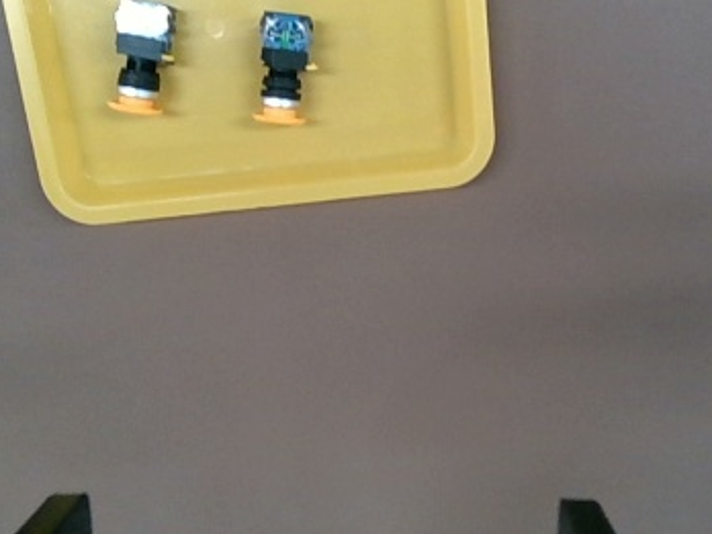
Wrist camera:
Query: Give me the range from the camera to point (97, 181). Use centimetres.
Result: about 61 centimeters
Query: What distance is the yellow tray near (381, 3) from the camera at in centimetres?
Result: about 57 centimeters
Query: I want to know how far point (367, 346) is from the camera. Use centimetres.
Result: about 65 centimeters
Query: What is the distance between the yellow tray near (381, 3) and point (490, 260), measured point to point in centimetres?
Result: about 22 centimeters
Query: distance camera point (490, 260)
Use centimetres.
Result: about 63 centimeters
Query: What's the depth of point (547, 113) in this frame in centimetres?
Result: about 59 centimeters
